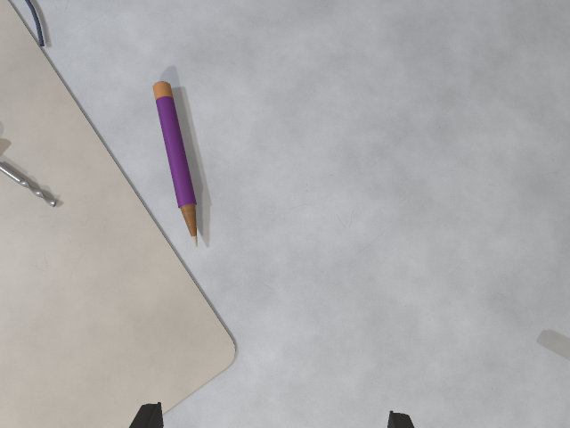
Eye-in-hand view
Query: Which is closer, the marker or the drill bit, to the gripper fingertips?
Result: The marker
Query: left or right for the spot at [181, 296]
Result: Left
Query: Measured only along the gripper's pointing direction, how far away from the fingertips is the spot at [403, 238]?
Result: Approximately 8.4 inches
Query: Compute the distance from the fingertips to the spot at [32, 324].
Result: Approximately 10.6 inches
Query: Should the TCP slide left or right to align with the spot at [403, 238]?
Result: Right
